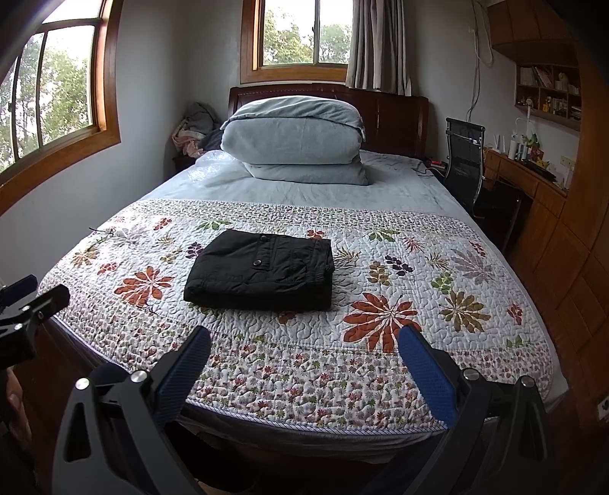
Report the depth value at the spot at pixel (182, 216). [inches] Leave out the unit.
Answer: 33.9
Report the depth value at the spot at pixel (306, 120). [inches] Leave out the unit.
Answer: 40.6
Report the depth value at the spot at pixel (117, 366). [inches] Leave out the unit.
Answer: 13.1
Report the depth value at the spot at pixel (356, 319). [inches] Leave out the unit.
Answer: 18.4
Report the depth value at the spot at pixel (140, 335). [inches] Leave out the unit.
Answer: 15.6
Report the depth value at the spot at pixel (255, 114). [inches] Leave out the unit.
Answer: 40.1
